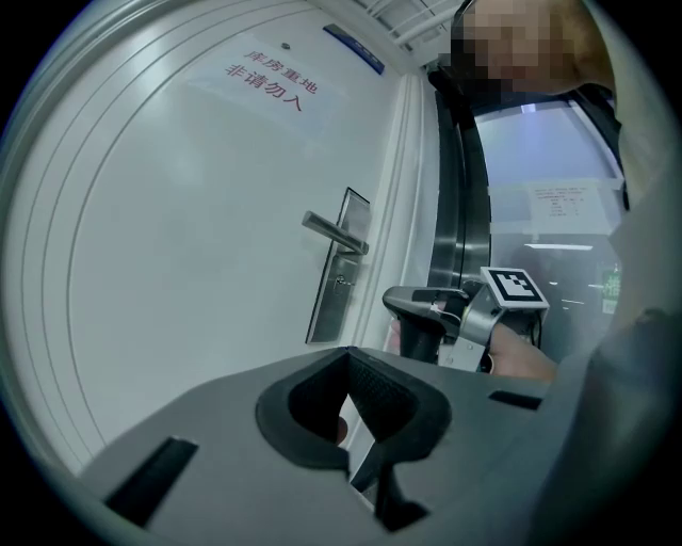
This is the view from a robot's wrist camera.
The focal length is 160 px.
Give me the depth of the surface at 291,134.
9.4 in
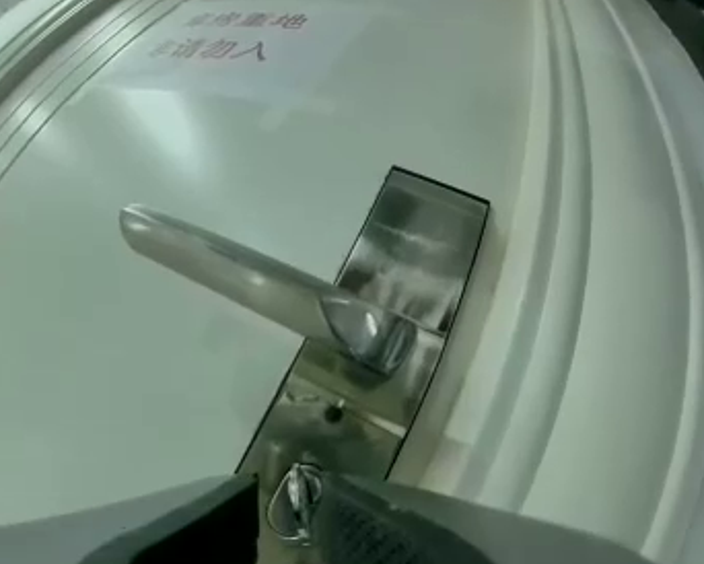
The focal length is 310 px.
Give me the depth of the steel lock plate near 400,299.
6.8 in
